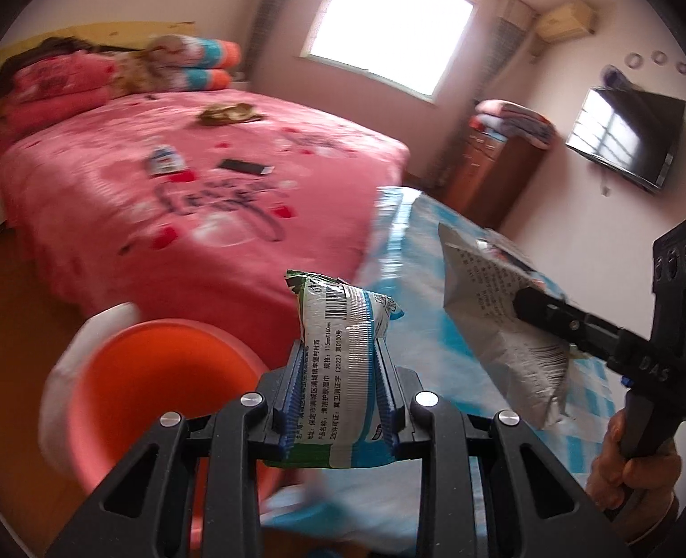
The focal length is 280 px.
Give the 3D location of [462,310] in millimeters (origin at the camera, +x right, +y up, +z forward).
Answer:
(63, -16, 134)

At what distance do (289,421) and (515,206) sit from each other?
76.71 inches

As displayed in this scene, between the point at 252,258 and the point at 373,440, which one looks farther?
the point at 252,258

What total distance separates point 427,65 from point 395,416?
3.00 m

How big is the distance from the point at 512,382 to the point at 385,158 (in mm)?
1144

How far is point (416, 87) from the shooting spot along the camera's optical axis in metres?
2.19

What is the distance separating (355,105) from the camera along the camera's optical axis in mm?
2366

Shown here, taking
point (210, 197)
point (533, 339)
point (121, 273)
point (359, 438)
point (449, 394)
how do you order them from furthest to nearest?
point (210, 197)
point (121, 273)
point (449, 394)
point (533, 339)
point (359, 438)

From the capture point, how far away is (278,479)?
185 millimetres

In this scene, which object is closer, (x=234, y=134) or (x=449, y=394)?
(x=449, y=394)

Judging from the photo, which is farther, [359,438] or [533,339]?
[533,339]

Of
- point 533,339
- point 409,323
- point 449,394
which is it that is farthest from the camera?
point 409,323

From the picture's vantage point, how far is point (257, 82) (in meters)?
2.33

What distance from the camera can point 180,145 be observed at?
0.64 metres

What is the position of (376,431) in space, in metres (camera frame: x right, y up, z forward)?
(0.013, -0.059, 0.095)

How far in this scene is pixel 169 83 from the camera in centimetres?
114.0

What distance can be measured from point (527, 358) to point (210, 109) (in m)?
1.15

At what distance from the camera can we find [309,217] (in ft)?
1.75

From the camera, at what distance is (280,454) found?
6.3cm

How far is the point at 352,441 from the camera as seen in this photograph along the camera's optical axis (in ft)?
0.30

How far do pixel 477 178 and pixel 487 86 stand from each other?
1229 millimetres

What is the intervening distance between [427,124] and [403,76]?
56.1cm

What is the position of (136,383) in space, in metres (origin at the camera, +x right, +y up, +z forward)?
(-0.233, -0.118, 0.229)
